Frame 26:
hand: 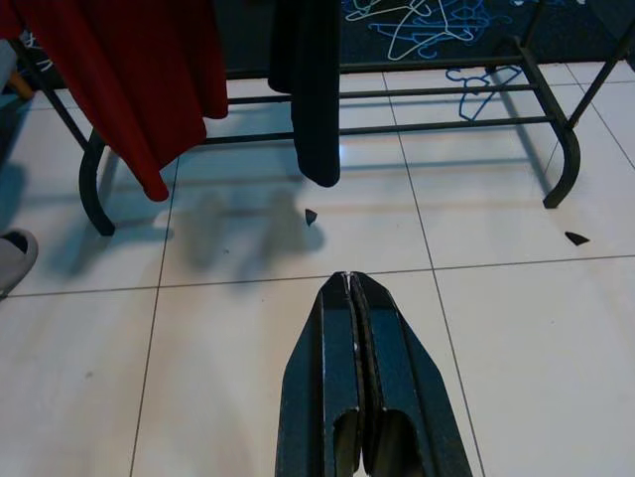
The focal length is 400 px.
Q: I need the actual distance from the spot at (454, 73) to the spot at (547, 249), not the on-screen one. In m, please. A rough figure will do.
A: 0.63
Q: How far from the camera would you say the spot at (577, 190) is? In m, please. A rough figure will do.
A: 0.99
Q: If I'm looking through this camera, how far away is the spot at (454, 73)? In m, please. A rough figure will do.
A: 1.23
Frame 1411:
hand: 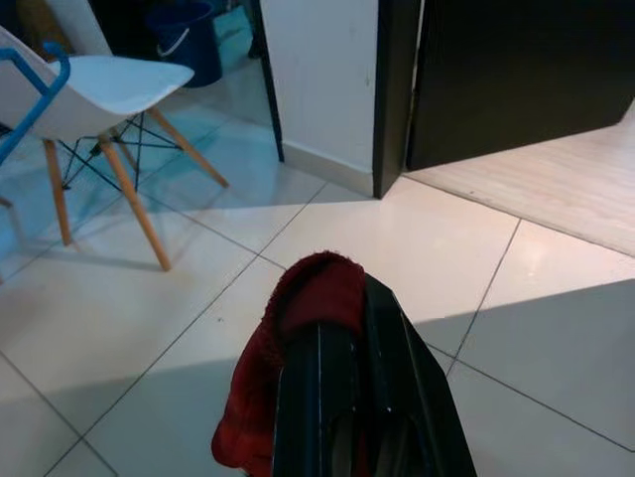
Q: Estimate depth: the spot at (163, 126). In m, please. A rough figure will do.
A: 1.10
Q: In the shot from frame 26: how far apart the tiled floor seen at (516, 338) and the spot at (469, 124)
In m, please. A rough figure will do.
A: 0.49
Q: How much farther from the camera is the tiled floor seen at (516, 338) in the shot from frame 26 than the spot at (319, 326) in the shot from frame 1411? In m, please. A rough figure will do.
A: 0.71
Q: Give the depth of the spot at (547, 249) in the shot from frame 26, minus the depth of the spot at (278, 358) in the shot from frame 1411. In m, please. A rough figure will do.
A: 0.81
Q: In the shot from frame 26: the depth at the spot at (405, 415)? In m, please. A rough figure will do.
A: 0.07
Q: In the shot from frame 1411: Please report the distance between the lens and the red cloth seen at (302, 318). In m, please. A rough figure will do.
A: 0.08
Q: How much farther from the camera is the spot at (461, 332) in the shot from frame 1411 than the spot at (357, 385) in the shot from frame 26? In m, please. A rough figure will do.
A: 0.85
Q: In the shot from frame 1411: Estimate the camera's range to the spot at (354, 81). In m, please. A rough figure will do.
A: 0.99
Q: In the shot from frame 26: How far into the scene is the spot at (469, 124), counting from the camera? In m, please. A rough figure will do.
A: 0.94
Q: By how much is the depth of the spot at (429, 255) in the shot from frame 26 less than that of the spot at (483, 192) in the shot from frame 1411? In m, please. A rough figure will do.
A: 0.31
